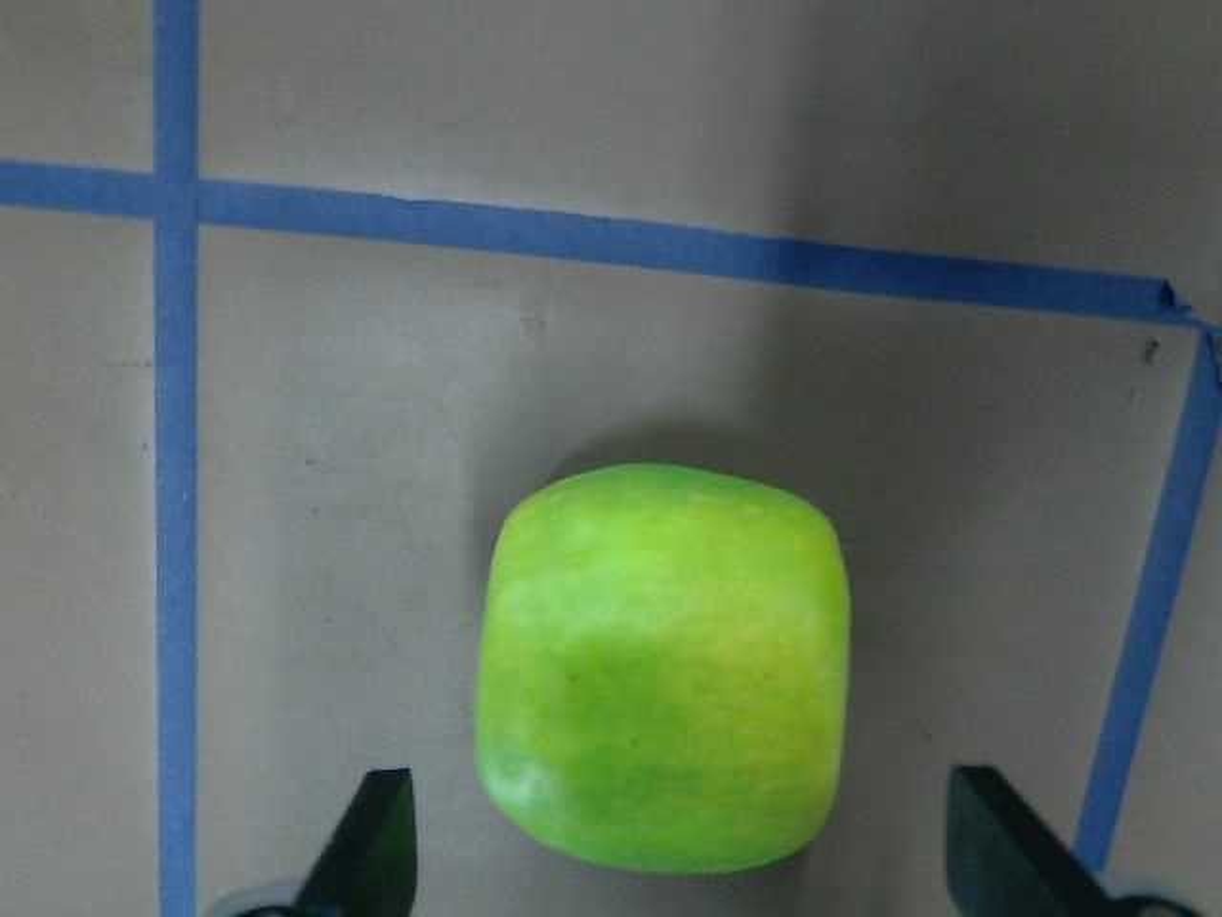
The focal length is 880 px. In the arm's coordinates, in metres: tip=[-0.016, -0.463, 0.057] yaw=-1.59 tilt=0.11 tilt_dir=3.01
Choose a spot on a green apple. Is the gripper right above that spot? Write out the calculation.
Green apple: at (663, 660)
Going straight down, the gripper lands at: (684, 779)
Error right in the picture ~ -0.005 m
Error up in the picture ~ 0.028 m
Picture right, in the arm's axes = (cos(yaw), sin(yaw)) = (cos(-1.59), sin(-1.59)) = (-0.019, -1.000)
Picture up, in the arm's axes = (-sin(yaw), cos(yaw)) = (1.000, -0.019)
Move = error right * picture right + error up * picture up = -0.005 * (-0.019, -1.000) + 0.028 * (1.000, -0.019) = (0.028, 0.004) m
Goal = tip + move = (-0.016, -0.463) + (0.028, 0.004) = (0.012, -0.459) m
Length of the move = sqrt(0.028**2 + 0.004**2) = 0.028 m
Lined up (within 0.02 m)? 0.028 >= 0.02, so no
